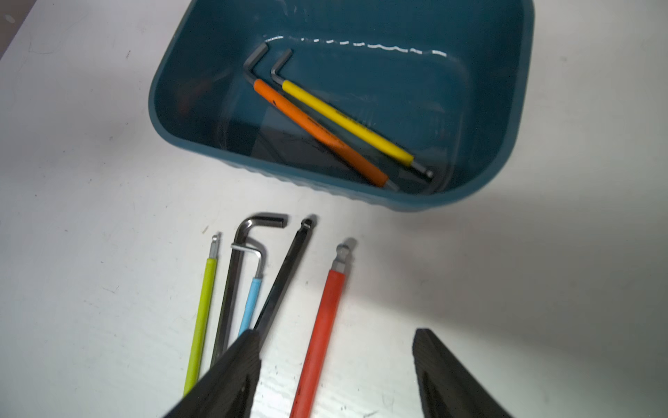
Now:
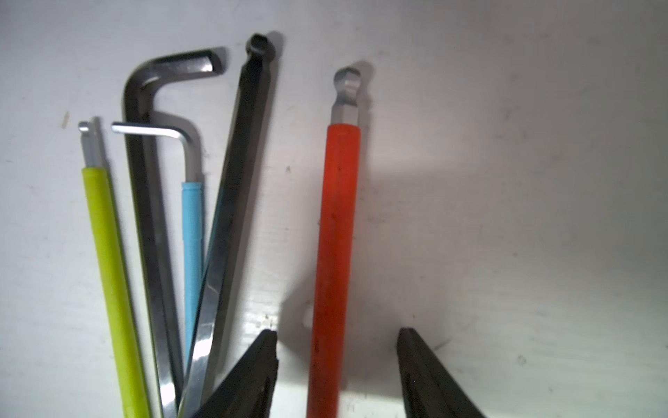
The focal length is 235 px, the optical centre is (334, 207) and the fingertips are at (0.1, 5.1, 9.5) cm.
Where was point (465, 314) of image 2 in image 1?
[388, 396]
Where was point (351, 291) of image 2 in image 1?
[326, 363]
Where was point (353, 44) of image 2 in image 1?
[350, 229]
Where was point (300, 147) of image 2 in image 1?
[315, 272]
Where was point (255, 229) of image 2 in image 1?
[282, 312]
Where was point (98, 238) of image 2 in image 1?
[202, 296]
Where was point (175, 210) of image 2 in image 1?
[244, 290]
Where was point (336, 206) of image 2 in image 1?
[326, 310]
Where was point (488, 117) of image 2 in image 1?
[410, 281]
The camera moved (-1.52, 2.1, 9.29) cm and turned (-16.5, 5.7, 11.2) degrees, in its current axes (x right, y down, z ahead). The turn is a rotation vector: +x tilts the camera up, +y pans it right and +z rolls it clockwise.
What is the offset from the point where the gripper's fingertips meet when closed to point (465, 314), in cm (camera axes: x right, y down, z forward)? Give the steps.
Match in image 1: (388, 396)
Lens distortion: small
Corrected for the turn = (388, 396) rotated by (16.5, -5.7, -11.2) degrees = (381, 292)
Parallax in x = 381 - 465 = -84 px
Pixels from centre = 381 - 334 = 47 px
Depth = (focal length · move right - pixels from centre · move ahead) / parallax = (235 · (-1.52) - 47 · 9.29) / (-84) = (-357.2 - 436.63) / (-84) = -793.83 / (-84) = 9.5 cm
Right of the camera ≈ 5.3 cm
Down from the camera ≈ 4.0 cm
Offset = (right, down, depth) - fingertips = (5.3, 4.0, 9.5) - (0.1, 5.1, 9.5) = (5.2, -1.1, 0.0) cm
Between the fingers? no
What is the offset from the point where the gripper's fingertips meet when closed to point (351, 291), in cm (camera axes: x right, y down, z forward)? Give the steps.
Match in image 1: (326, 363)
Lens distortion: small, but non-square pixels can throw off triangulation
Depth ≈ 9.7 cm
Right of the camera ≈ 0.7 cm
Down from the camera ≈ 3.2 cm
Offset = (right, down, depth) - fingertips = (0.7, 3.2, 9.7) - (0.1, 5.1, 9.5) = (0.6, -1.9, 0.2) cm
Between the fingers? maybe
